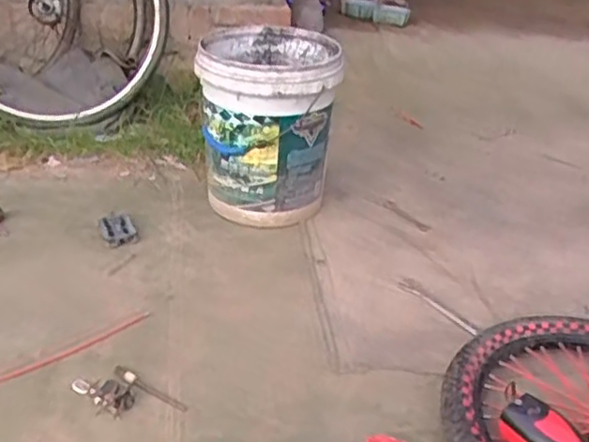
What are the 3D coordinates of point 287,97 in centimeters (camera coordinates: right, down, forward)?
(-1.4, -24.3, 133.6)

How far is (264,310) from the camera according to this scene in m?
1.264

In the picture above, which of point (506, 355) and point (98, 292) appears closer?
point (506, 355)

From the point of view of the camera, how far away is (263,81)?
4.304 ft

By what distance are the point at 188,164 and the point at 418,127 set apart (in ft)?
2.283

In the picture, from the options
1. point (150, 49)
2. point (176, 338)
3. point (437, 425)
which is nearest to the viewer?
point (437, 425)

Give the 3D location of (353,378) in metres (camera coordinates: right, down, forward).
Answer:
(0.096, 0.257, 1.112)

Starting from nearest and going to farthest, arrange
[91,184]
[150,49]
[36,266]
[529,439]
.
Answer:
[529,439] → [36,266] → [91,184] → [150,49]

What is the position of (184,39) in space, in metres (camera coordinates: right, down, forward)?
(-0.343, -0.564, 2.129)

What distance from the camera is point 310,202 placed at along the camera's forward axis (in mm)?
1548

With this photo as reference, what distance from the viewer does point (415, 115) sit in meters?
2.054

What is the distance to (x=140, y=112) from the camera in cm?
195.4

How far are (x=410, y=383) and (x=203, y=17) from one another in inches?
55.29

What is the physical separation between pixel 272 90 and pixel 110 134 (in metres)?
0.688

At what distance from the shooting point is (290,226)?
1.512m

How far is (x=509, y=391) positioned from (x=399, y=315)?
1.046ft

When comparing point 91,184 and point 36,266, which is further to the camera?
point 91,184

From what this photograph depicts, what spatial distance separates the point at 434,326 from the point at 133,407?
21.59 inches

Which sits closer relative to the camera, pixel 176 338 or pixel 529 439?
pixel 529 439

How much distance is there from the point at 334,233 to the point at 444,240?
0.788ft

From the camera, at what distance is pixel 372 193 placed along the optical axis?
1659 millimetres

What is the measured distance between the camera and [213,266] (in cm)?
139.2

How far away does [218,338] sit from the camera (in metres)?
1.168
